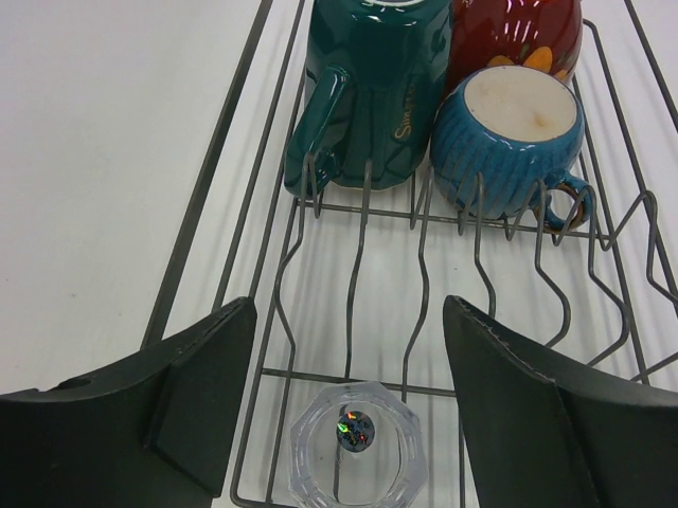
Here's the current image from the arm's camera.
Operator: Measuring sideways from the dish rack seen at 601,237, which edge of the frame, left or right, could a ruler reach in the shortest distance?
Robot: Right
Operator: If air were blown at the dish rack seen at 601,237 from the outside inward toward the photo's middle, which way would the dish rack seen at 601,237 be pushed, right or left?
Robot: Left
